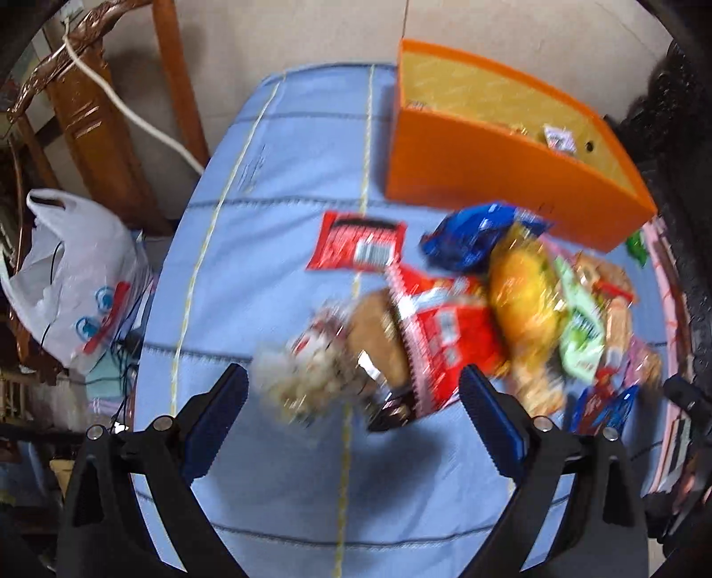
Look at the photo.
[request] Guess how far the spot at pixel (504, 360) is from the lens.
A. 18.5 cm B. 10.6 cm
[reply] A
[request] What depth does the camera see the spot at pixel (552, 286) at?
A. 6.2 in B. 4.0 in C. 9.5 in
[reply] A
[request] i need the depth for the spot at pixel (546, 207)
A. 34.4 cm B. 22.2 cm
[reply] B
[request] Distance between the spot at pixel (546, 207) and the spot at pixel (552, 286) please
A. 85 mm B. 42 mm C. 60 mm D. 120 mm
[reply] D
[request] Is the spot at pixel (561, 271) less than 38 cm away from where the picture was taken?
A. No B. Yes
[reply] B
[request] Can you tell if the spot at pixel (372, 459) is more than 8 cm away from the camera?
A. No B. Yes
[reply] B
